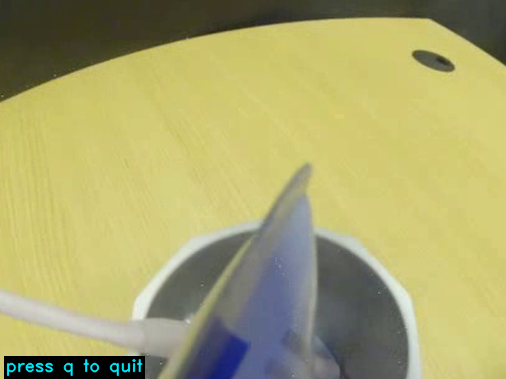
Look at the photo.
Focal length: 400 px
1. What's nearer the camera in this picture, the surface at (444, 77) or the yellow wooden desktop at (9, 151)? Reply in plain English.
The yellow wooden desktop at (9, 151).
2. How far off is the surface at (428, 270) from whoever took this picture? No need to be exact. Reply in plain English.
24 centimeters, roughly.
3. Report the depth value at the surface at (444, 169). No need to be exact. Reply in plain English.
It's about 31 centimeters away.
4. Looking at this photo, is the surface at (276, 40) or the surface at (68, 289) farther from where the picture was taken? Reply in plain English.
I'd go with the surface at (276, 40).
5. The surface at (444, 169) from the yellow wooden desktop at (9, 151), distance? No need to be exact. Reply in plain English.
About 38 centimeters apart.
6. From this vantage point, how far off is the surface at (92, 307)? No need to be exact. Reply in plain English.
Roughly 22 centimeters.
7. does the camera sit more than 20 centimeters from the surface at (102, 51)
yes
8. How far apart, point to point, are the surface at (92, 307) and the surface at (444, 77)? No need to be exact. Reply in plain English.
Roughly 44 centimeters.
